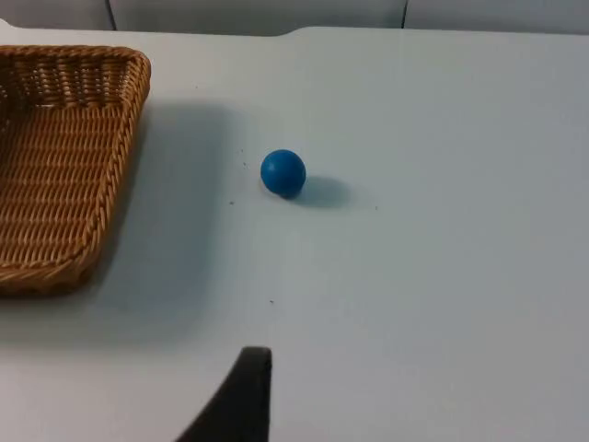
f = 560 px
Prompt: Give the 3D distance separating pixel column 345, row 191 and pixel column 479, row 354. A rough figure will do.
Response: ~19 cm

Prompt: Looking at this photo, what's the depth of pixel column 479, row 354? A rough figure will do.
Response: ~42 cm

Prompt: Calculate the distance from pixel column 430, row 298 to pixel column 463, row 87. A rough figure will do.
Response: ~30 cm

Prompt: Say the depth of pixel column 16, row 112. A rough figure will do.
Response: ~60 cm

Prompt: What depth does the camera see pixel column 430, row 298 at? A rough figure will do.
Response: ~45 cm

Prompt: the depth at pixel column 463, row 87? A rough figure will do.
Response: ~64 cm

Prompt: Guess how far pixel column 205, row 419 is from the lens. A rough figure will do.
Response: ~9 cm

